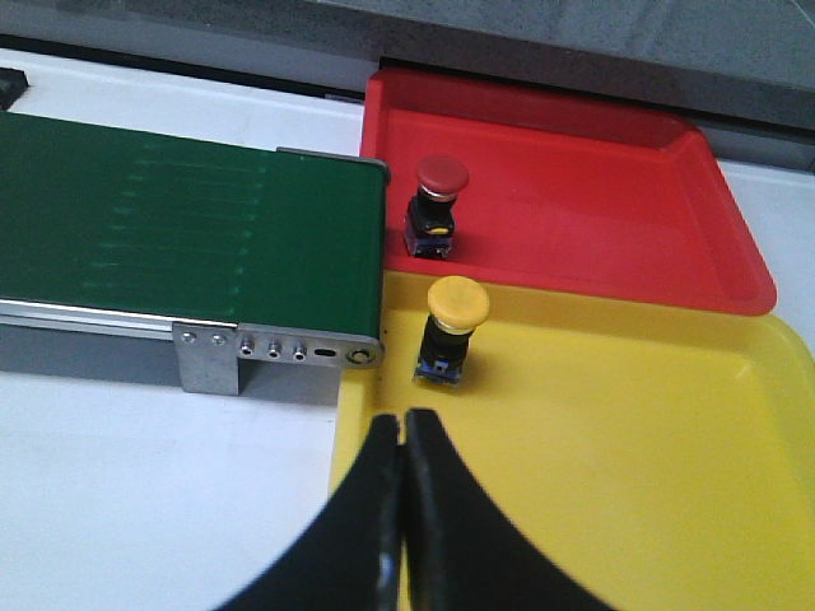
**If this photo were rotated a quarter turn clockwise, which part would the red tray at (592, 197) end up in, top or bottom?**
bottom

**A crop window starts centred on the image; to move it farther from the red tray at (592, 197), should it slide left or right?**
left

